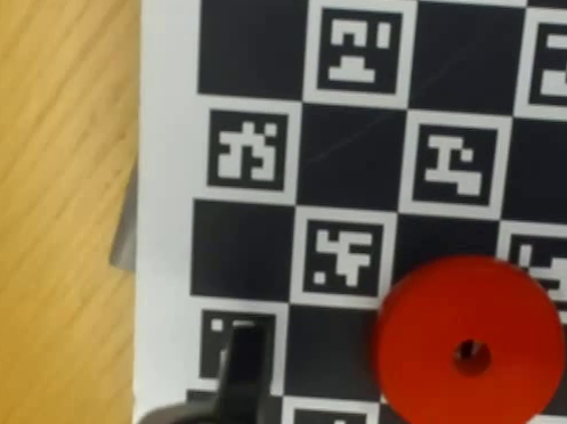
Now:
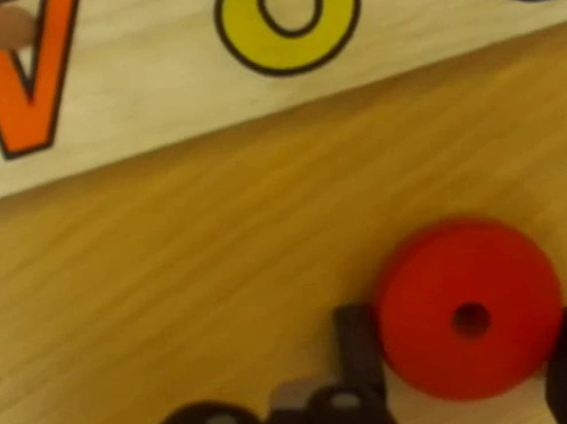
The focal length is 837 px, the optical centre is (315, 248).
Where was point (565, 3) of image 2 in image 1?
out of view
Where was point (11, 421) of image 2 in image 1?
out of view
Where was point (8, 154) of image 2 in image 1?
out of view
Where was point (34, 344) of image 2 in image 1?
out of view
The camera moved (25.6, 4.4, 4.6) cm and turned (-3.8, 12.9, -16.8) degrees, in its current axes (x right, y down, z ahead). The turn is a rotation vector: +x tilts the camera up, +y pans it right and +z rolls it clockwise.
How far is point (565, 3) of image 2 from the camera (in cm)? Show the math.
Match in image 1: out of view, so can't triangulate
Depth ~ 14.3 cm
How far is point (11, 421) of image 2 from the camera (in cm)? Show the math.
Match in image 1: out of view, so can't triangulate
Depth ~ 17.4 cm
